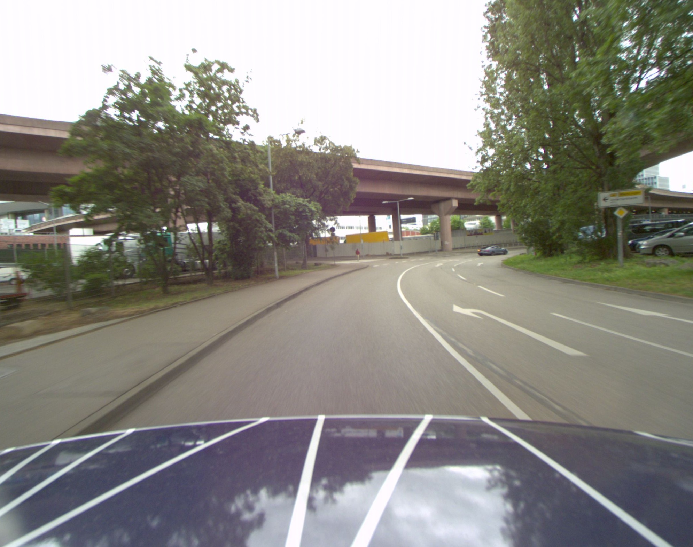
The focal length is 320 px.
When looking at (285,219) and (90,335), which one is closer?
(90,335)

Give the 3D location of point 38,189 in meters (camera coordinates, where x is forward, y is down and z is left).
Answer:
(38.67, -11.21, 41.25)

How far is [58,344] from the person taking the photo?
5607 mm

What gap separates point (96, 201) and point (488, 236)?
82.6 meters

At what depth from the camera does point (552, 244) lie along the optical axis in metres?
25.7

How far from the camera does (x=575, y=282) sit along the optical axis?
13.9 metres

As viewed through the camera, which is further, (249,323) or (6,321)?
(6,321)

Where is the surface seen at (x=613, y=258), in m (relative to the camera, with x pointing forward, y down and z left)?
(17.15, -0.79, -13.35)

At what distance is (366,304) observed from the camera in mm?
10133

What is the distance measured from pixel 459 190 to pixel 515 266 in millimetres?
43099

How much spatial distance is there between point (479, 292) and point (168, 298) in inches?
470

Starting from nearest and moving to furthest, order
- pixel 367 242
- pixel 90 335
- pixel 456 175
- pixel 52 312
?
pixel 90 335 → pixel 52 312 → pixel 456 175 → pixel 367 242

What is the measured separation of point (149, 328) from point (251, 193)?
999 cm

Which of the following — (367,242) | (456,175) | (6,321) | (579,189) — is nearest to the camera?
(6,321)

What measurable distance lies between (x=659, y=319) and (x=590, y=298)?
317 cm

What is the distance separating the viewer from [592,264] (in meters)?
17.3

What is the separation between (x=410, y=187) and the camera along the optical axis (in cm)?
5499

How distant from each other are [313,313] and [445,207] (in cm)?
5852

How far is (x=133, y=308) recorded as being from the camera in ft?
32.6

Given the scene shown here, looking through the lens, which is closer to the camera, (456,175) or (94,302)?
(94,302)

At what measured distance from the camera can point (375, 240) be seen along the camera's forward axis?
6047cm

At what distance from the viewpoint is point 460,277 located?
18.3 m

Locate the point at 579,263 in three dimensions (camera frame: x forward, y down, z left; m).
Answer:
(18.48, -0.59, -12.63)
